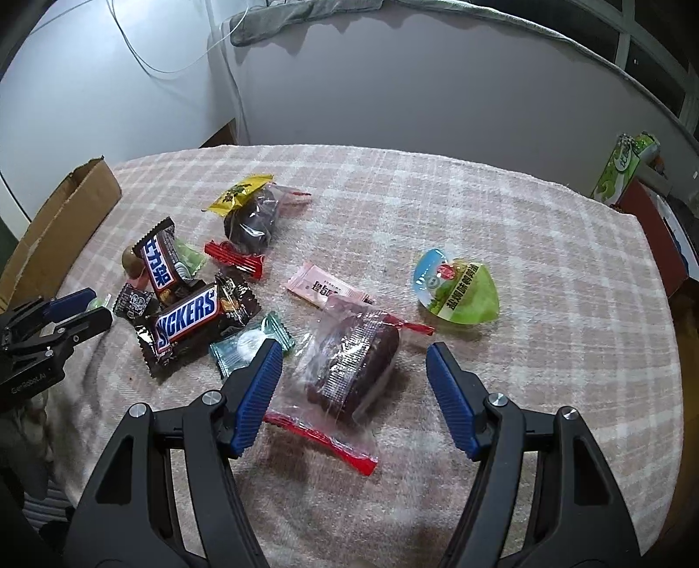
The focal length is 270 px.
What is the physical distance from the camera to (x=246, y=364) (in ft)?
0.412

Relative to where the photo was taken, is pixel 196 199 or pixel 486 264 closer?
pixel 486 264

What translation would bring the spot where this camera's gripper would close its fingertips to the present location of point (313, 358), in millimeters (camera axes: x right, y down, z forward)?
(-18, 0, -16)

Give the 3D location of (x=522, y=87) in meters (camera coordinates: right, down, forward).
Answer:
(0.386, -0.426, 0.399)

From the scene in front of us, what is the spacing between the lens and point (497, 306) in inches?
5.02

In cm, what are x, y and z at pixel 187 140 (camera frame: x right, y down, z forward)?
(-41.0, -33.9, 51.8)

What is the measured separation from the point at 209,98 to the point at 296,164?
576mm

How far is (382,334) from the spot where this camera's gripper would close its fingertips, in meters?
0.026

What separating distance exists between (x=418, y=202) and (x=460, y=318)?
101 millimetres

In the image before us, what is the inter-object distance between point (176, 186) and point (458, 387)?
306 mm

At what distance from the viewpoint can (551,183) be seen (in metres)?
0.207

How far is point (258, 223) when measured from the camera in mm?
158

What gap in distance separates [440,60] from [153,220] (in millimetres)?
607

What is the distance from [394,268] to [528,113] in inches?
24.21

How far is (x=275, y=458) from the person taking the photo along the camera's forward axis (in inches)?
3.99

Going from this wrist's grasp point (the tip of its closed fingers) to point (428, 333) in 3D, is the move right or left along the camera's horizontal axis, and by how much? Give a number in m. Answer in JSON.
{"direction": "right", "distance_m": 0.038}

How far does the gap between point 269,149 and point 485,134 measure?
0.543m

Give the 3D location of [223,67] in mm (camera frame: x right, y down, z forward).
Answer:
(-349, -567, 503)

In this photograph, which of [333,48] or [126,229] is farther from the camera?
[333,48]

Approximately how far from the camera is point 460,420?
0.240 ft

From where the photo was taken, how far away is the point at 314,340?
12.1 cm

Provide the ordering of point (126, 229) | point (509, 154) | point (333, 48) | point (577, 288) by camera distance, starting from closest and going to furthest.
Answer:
1. point (577, 288)
2. point (126, 229)
3. point (333, 48)
4. point (509, 154)

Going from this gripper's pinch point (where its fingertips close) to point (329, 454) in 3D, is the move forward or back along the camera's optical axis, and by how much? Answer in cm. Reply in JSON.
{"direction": "back", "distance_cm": 2.6}

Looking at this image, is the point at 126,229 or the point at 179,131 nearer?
the point at 126,229

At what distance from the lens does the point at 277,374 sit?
0.355ft

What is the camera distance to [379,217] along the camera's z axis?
185 millimetres

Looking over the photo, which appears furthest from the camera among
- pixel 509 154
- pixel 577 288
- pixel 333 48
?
pixel 509 154
